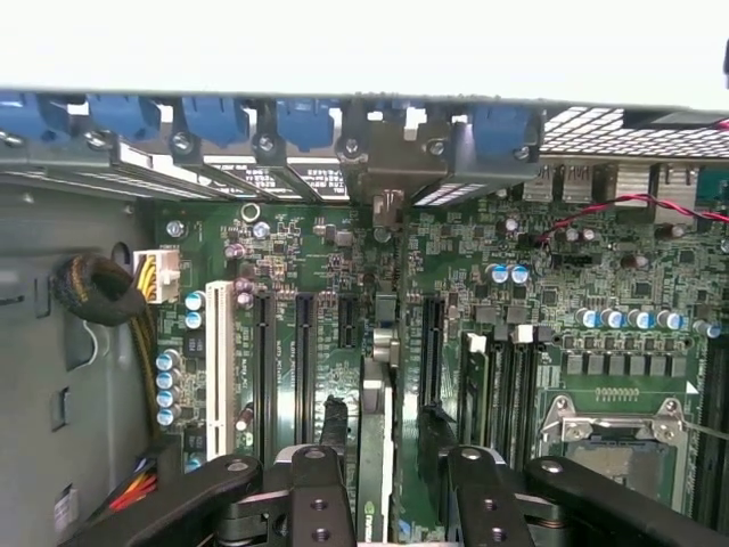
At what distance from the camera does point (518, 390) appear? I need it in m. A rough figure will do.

Close to 0.22 m.

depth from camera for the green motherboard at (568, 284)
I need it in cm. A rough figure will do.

About 22 cm.

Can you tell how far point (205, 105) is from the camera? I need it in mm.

I'd estimate 92 mm.

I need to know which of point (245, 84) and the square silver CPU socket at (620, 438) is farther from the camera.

That would be the square silver CPU socket at (620, 438).

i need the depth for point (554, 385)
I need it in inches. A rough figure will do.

Around 9 in.

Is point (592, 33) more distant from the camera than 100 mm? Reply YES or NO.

NO

